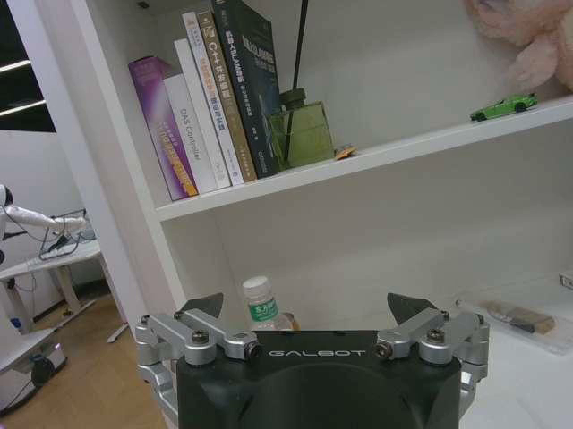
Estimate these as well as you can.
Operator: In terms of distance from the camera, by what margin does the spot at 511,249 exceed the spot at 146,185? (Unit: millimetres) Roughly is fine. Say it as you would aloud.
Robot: Two hundred thirty millimetres.
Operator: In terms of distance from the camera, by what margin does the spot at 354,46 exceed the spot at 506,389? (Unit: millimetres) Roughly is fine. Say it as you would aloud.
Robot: One hundred sixty-six millimetres.
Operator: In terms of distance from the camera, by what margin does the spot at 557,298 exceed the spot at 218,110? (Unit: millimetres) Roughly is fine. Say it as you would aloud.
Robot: One hundred thirty-seven millimetres.
